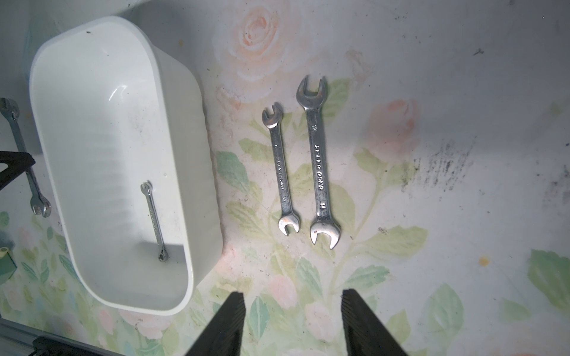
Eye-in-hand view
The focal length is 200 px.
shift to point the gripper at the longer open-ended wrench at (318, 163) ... 0.030m right, 0.017m up
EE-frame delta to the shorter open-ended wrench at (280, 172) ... 0.007m left, 0.005m up, 0.123m forward
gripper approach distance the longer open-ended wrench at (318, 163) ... 0.115m
